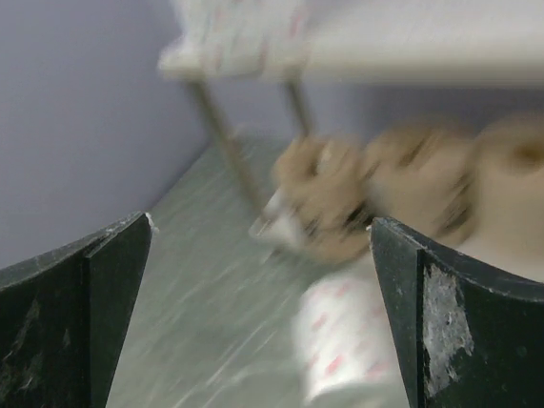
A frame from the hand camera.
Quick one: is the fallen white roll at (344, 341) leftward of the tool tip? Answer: No.
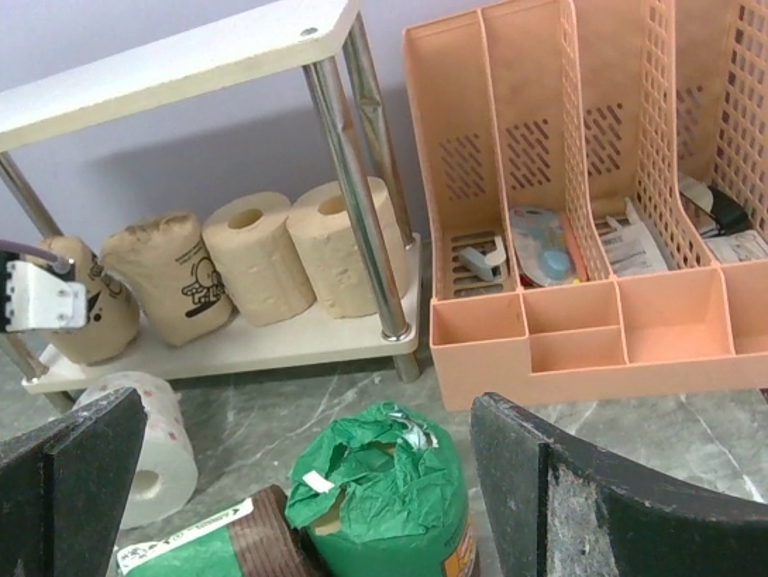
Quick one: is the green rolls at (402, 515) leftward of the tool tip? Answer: No.
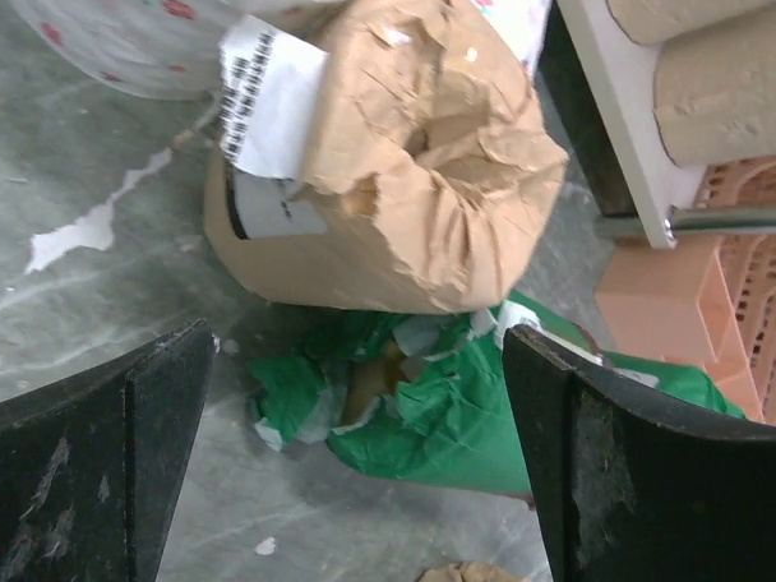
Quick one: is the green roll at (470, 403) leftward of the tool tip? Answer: No.
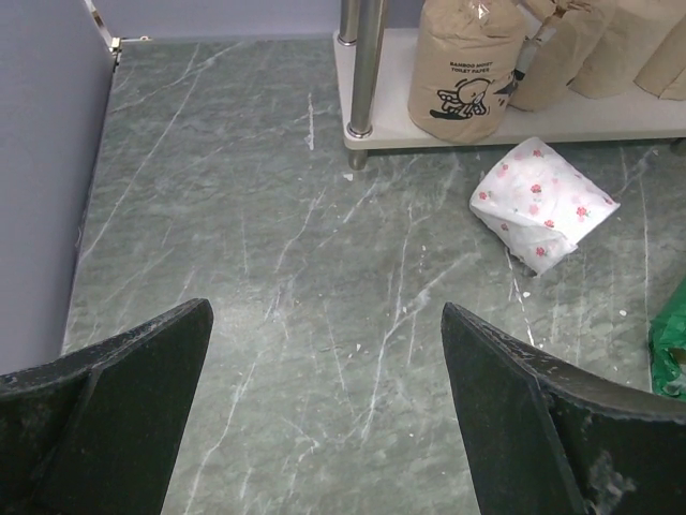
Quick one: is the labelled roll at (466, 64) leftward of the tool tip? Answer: No.
